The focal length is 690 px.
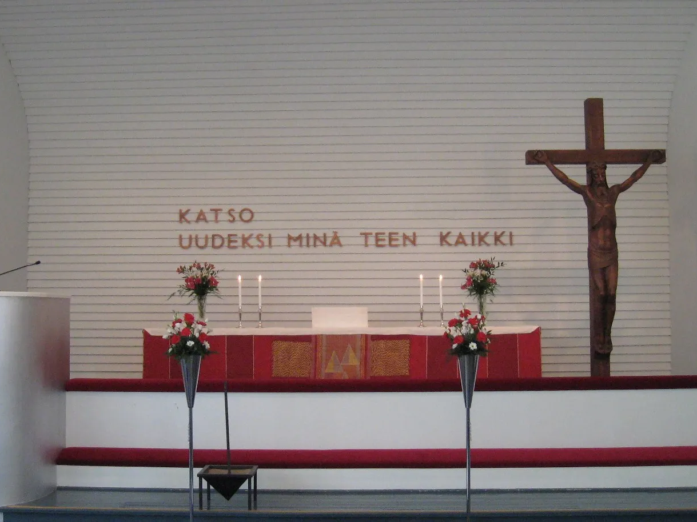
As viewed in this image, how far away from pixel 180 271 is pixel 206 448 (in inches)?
110

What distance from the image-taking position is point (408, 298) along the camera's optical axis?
7547mm

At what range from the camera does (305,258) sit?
757cm

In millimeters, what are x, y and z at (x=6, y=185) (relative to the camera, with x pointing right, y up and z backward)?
(-3617, 794, -7217)

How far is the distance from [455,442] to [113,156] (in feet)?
17.2

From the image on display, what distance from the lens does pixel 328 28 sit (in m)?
7.42

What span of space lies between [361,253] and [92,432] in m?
3.97

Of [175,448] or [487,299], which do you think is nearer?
[175,448]

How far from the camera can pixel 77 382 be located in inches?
163

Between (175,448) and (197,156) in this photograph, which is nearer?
(175,448)

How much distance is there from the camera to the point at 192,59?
750cm

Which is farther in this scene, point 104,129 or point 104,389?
point 104,129

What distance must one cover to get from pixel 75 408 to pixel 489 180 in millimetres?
5060

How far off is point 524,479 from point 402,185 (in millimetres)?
4175

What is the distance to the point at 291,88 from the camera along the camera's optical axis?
7.59 m

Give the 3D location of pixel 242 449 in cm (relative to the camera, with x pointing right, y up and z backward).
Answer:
(-63, -113, -414)

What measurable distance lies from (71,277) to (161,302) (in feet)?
3.49

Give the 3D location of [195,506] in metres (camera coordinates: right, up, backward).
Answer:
(-0.83, -1.33, -3.73)

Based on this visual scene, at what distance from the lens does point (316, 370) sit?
19.2ft

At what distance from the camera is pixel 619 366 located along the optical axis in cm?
751

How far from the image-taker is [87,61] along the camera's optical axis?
24.5 ft
